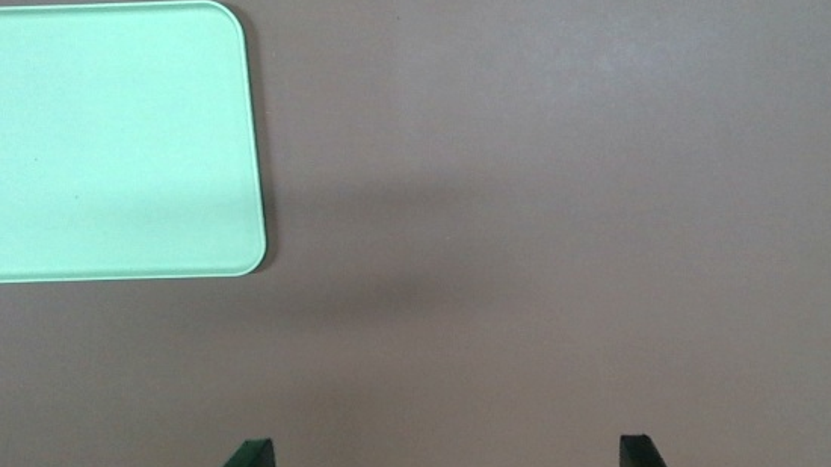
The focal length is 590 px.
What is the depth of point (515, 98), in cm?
56.0
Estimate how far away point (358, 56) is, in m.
0.554
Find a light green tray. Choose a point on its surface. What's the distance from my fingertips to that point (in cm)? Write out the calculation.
Where the fingertips would meet: at (448, 445), depth ≈ 16.4 cm
Light green tray: at (129, 162), depth ≈ 57.5 cm
Ahead = object depth - fingertip depth = 57.5 - 16.4 = 41.1 cm
Right of the fingertips ≈ -34.4 cm
Down from the fingertips ≈ -12.9 cm
Total distance = √(ahead² + right² + down²) = √(41.1² + (-34.4)² + (-12.9)²) = 55.1 cm
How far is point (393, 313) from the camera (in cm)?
60.7
